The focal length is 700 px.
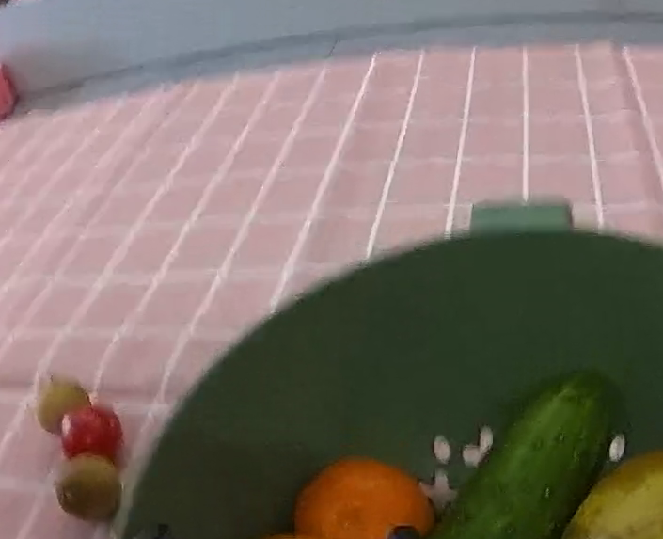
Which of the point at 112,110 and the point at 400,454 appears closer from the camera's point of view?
the point at 400,454

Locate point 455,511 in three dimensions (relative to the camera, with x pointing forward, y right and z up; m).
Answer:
(0.194, 0.037, -0.069)

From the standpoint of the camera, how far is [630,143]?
0.383 meters

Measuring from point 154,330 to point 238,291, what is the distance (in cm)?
4.7

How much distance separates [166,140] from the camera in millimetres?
522

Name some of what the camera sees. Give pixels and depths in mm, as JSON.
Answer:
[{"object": "cucumber", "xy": [529, 483], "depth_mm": 189}]

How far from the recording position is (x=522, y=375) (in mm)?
231

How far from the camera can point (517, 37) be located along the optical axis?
154.4 cm

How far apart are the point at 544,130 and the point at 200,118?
0.261 metres

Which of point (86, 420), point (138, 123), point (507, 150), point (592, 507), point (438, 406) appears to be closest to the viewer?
point (592, 507)

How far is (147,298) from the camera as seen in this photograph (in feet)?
1.224

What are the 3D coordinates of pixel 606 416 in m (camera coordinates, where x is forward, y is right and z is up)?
(0.208, 0.088, -0.044)

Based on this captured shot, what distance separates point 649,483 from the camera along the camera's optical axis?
0.533ft

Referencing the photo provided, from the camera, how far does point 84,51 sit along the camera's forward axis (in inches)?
76.59

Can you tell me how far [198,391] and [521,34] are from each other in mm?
1557

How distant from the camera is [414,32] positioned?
1.681 m

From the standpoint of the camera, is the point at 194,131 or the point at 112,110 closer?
the point at 194,131

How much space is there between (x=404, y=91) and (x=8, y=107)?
193.6 cm
